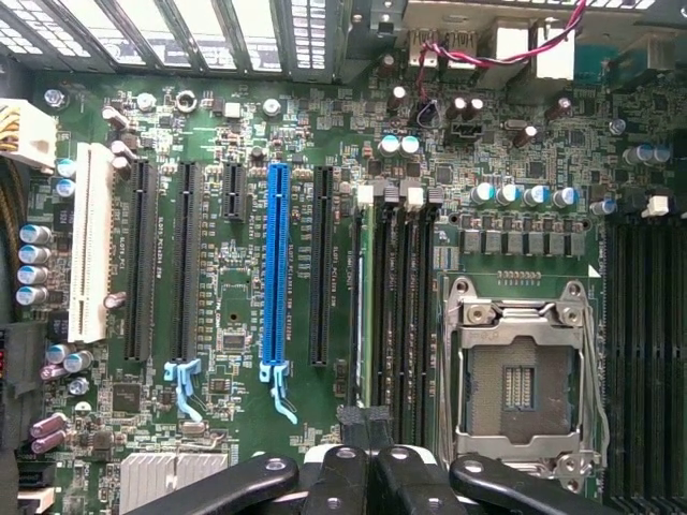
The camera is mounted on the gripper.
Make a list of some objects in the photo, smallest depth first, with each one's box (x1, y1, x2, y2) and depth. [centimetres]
white power connector: [0, 99, 57, 175], 18.0 cm
silver heatsink: [120, 453, 228, 514], 18.2 cm
white expansion slot: [68, 143, 114, 343], 18.3 cm
black expansion slot: [125, 160, 158, 362], 18.5 cm
blue expansion slot: [259, 163, 297, 424], 18.6 cm
black expansion slot: [169, 162, 203, 362], 18.6 cm
black expansion slot: [222, 162, 247, 222], 18.9 cm
black memory slot: [413, 188, 443, 446], 19.0 cm
green motherboard: [21, 72, 687, 515], 19.0 cm
black expansion slot: [309, 166, 334, 366], 19.2 cm
black memory slot: [346, 209, 363, 406], 19.6 cm
black expansion slot: [371, 186, 399, 406], 19.6 cm
black memory slot: [391, 209, 413, 443], 19.7 cm
black memory slot: [397, 214, 420, 444], 19.8 cm
black memory slot: [604, 224, 626, 502], 20.3 cm
black memory slot: [626, 224, 648, 499], 20.5 cm
black memory slot: [644, 227, 667, 504], 20.5 cm
black expansion slot: [603, 217, 687, 514], 20.8 cm

